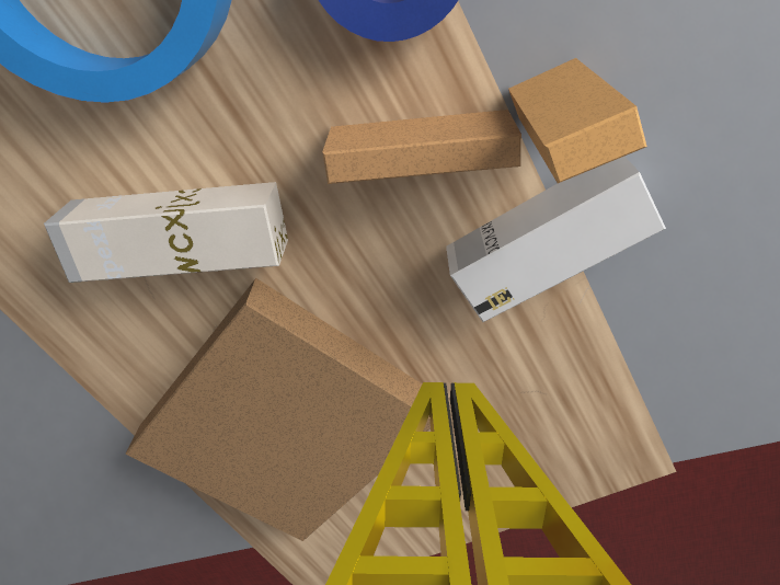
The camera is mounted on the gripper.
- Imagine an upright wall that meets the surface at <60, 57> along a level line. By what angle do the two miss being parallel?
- 0°
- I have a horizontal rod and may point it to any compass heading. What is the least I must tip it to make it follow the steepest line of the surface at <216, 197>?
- 90°
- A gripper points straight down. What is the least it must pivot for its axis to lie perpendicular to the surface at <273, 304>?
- 90°
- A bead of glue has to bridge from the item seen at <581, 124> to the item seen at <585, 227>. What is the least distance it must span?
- 3 centimeters
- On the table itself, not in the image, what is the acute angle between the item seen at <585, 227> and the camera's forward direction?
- 55°
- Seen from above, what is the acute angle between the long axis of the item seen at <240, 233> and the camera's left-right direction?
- 6°
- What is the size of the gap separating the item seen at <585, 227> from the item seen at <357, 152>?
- 3 centimeters
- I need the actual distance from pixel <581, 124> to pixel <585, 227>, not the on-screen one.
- 7 centimeters
